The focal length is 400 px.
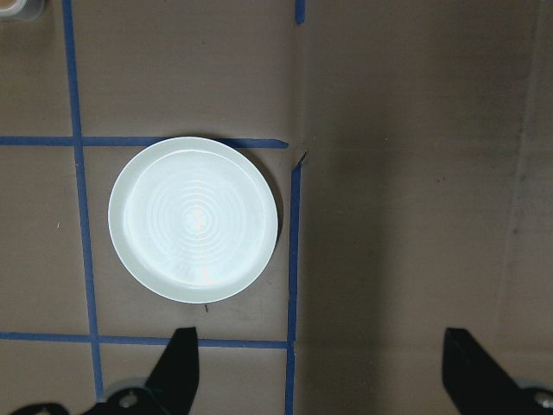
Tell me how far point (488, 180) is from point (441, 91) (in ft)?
0.353

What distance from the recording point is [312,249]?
1.473 feet

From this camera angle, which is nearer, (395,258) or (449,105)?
(449,105)

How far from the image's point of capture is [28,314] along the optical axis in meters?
0.482

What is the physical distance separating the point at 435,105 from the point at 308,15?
6.18 inches

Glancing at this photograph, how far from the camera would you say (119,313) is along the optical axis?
1.563ft

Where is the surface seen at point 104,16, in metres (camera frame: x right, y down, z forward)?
(-0.179, -0.194, 0.406)

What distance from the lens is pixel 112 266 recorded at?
464mm

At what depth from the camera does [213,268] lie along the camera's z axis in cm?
45.4

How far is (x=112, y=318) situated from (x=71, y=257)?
0.087 metres

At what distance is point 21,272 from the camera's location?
1.543 feet

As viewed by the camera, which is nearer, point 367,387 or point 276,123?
point 276,123

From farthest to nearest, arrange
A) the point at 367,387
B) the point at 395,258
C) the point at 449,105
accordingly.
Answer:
the point at 367,387 > the point at 395,258 > the point at 449,105

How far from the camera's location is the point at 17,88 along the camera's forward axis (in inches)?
16.75

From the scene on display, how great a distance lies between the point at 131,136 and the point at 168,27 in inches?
4.68

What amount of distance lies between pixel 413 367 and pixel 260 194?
0.276 meters

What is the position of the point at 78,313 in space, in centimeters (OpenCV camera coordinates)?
(-24.2, 12.7, 47.9)

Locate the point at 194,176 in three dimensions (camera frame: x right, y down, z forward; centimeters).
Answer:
(-9.2, -3.4, 43.3)

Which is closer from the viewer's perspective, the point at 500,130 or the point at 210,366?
the point at 500,130

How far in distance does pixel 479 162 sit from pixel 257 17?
0.275 metres

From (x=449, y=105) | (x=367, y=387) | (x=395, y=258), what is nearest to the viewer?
(x=449, y=105)

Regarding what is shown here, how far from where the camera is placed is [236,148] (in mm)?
429

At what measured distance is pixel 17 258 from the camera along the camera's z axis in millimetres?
467
